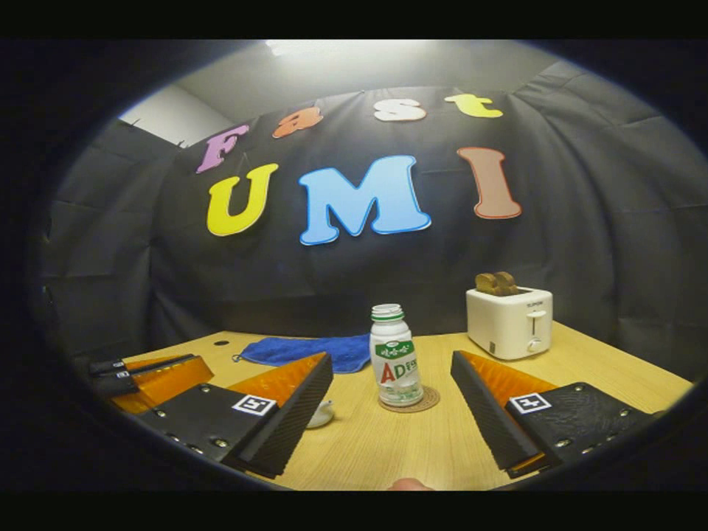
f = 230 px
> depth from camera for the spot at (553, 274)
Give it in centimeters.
Estimated at 47.4 cm.
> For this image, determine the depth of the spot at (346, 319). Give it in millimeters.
It's roughly 647 mm from the lens.
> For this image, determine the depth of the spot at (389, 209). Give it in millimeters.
Around 593 mm.
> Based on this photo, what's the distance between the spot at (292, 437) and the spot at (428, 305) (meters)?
That's roughly 0.581 m.
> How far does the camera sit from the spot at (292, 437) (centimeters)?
It's 6.2 cm away.
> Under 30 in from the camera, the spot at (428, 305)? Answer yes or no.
Yes
